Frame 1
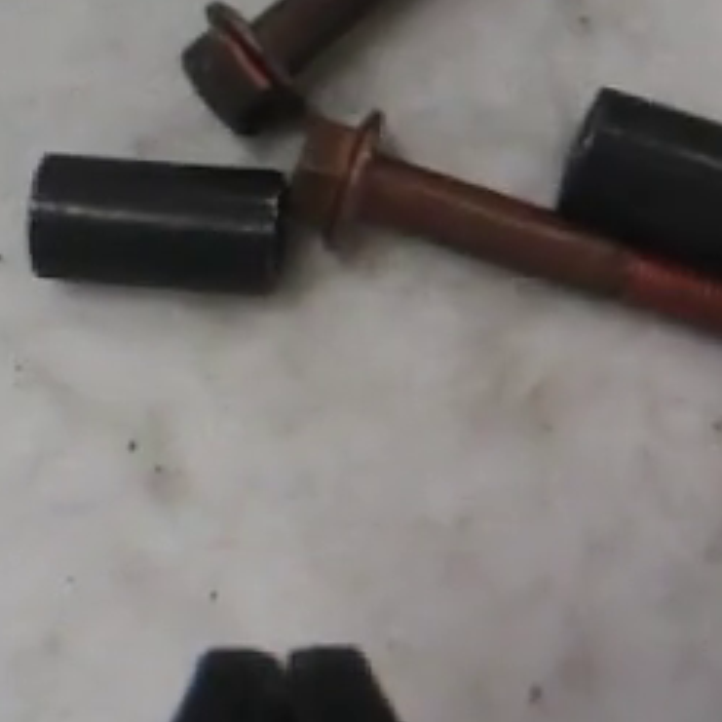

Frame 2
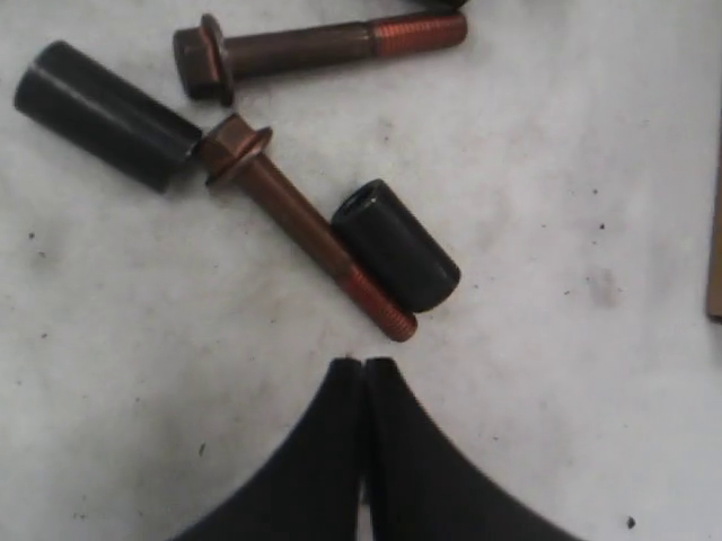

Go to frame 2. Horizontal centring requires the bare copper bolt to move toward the right.
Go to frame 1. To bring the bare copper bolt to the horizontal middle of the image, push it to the right.
